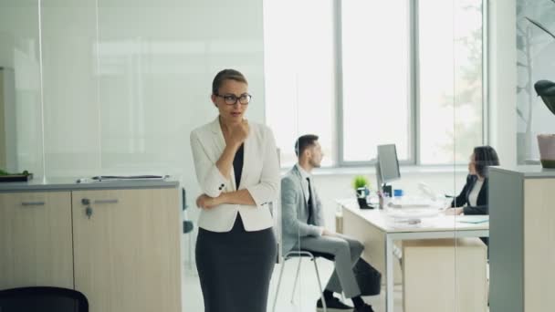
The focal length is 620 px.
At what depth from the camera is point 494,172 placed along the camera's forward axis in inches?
115

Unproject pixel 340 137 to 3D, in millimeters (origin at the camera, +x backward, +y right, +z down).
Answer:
(-6000, 609, -182)

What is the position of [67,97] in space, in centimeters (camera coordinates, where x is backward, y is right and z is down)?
(-366, -125, -35)

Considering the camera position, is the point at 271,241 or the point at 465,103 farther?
the point at 465,103

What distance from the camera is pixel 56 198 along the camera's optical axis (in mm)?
2885

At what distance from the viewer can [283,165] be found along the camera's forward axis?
3.87 m

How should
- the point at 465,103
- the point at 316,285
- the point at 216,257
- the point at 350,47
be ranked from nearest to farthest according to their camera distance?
the point at 216,257
the point at 465,103
the point at 316,285
the point at 350,47

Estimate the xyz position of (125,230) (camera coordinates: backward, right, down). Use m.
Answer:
(-2.91, -0.72, 0.35)

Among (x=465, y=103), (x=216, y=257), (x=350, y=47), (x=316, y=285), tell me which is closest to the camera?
(x=216, y=257)

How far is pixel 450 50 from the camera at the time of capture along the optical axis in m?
4.07

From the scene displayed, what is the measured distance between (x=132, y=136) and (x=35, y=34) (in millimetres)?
820

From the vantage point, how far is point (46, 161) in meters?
3.66

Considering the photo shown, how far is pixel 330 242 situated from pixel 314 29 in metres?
1.41

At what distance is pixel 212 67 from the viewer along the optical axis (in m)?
3.71

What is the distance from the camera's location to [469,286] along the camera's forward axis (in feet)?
11.0

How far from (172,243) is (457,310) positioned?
1.60m

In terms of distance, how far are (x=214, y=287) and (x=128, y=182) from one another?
656 millimetres

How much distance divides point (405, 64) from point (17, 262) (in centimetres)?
465

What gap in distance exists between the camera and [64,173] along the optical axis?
3.68m

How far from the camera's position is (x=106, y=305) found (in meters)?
2.92

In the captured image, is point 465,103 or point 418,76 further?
point 418,76

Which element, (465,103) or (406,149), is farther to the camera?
(406,149)

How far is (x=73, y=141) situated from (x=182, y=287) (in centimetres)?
127
